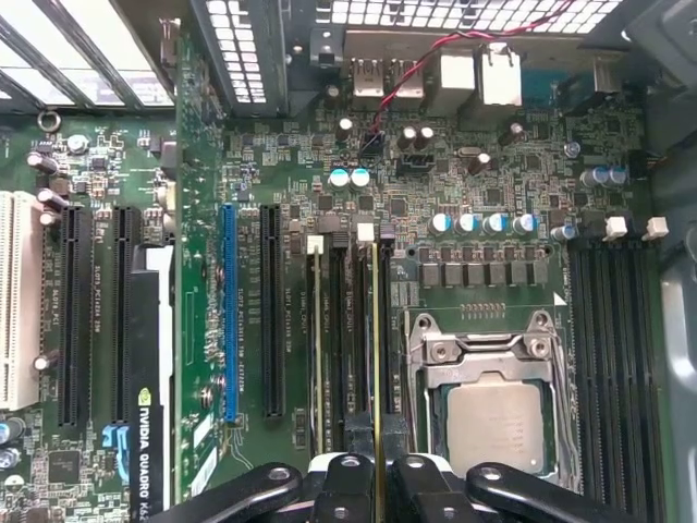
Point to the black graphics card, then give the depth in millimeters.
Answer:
[146,435], 116 millimeters

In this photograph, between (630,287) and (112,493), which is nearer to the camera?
(112,493)

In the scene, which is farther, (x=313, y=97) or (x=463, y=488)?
(x=313, y=97)

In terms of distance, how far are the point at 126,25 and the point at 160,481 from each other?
0.133 metres

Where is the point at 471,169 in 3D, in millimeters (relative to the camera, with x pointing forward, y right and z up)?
(200, 58, 46)

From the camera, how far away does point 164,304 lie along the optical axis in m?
0.119

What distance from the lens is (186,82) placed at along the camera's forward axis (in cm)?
12.8

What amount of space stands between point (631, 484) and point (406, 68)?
0.214m

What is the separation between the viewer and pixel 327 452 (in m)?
0.184

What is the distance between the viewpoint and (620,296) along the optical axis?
0.205 m

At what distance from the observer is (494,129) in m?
0.202

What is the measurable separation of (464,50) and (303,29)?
0.066 m

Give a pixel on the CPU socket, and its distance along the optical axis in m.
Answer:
(494, 420), 0.188 m

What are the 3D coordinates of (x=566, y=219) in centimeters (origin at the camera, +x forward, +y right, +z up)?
(20.6, 10.6, 2.3)

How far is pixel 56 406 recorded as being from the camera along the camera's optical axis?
0.179m

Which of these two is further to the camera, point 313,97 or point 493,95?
point 313,97

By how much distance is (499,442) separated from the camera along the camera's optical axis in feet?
0.616

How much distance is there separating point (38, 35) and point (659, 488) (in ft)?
1.006

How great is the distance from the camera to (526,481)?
4.10 inches
